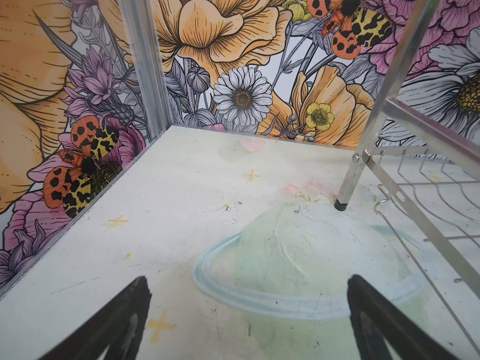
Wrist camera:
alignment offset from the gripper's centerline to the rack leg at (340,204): Right: 13 cm and down: 7 cm.
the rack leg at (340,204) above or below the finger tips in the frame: Above.
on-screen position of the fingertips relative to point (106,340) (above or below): Above.
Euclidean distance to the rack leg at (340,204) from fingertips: 22 cm.
